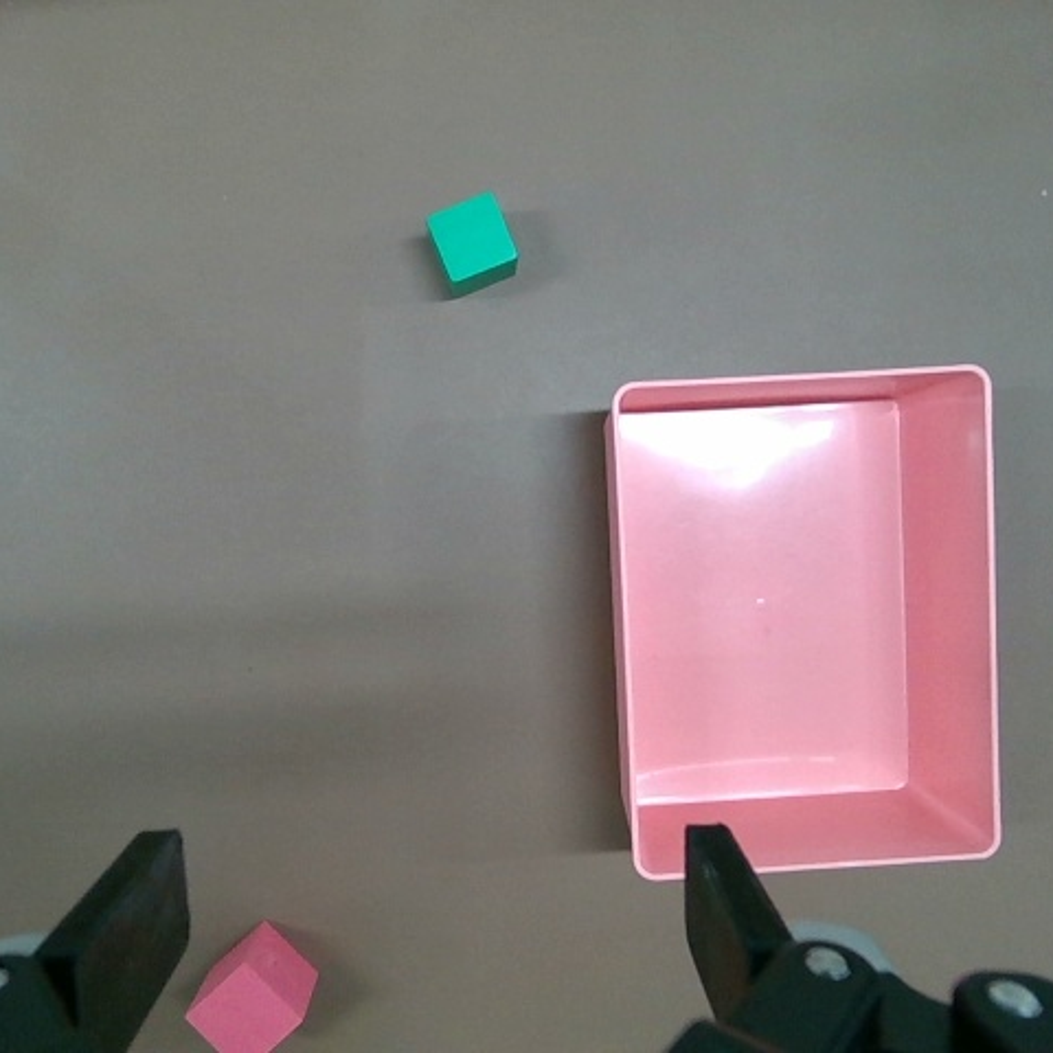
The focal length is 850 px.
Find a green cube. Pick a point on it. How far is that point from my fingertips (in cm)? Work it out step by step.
Where the fingertips would meet: pixel (436, 839), depth ≈ 16.4 cm
Green cube: pixel (470, 231), depth ≈ 57.9 cm
Ahead = object depth − fingertip depth = 57.9 − 16.4 = 41.5 cm
Right of the fingertips ≈ -0.4 cm
Down from the fingertips ≈ -26.4 cm
Total distance = √(ahead² + right² + down²) = √(41.5² + (-0.4)² + (-26.4)²) = 49.2 cm
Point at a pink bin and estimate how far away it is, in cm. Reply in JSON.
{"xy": [801, 521], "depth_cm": 63.9}
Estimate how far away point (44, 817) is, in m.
0.646
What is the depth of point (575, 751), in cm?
64.8
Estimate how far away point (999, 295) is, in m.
0.629
